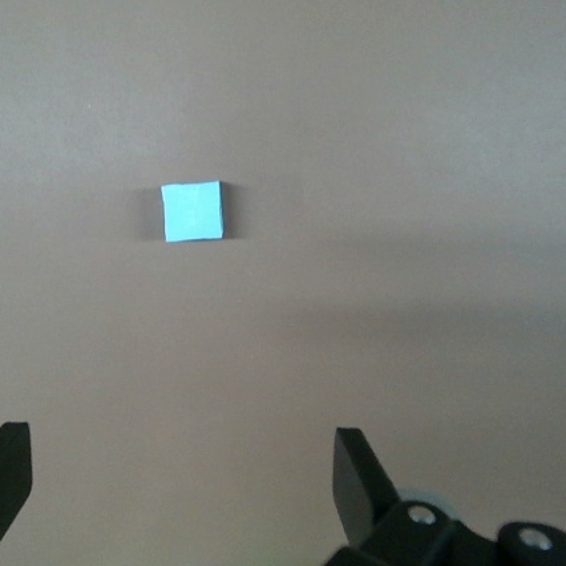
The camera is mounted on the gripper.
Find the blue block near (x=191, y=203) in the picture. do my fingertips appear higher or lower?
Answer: lower
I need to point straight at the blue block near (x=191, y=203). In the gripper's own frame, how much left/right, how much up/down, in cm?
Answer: 1.5 cm to the left; 9.0 cm up
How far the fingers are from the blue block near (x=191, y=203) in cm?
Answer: ~39.9 cm
